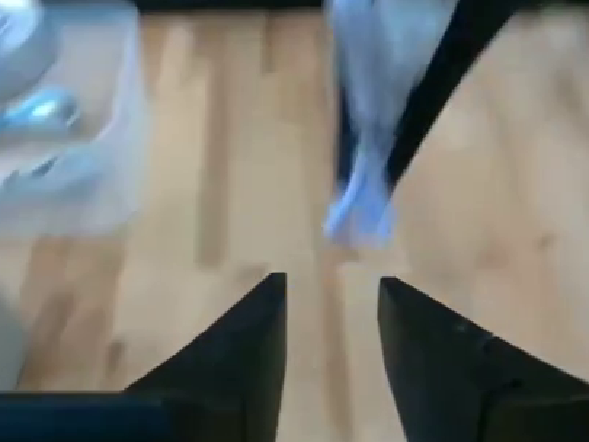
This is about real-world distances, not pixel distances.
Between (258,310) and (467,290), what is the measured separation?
228mm

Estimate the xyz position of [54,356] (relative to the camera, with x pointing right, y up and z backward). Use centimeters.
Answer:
(-13.1, -7.4, -25.5)

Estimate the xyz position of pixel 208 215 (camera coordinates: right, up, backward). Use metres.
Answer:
(-0.057, 0.004, -0.311)

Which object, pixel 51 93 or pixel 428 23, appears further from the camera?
pixel 51 93

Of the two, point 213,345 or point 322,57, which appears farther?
point 322,57

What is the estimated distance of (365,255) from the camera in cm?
29.7

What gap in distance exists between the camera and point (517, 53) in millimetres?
422

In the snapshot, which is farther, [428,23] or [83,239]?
[83,239]

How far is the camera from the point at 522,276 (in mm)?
290

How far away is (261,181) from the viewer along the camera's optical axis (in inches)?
12.98

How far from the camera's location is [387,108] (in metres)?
0.13

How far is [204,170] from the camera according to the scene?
0.33 meters

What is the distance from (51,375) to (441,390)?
24.0cm

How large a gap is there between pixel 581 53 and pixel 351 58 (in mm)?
403

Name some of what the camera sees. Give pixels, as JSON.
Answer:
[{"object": "blurred cable", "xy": [367, 166]}]

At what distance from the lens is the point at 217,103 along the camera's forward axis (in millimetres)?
373

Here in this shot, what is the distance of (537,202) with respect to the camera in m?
0.32
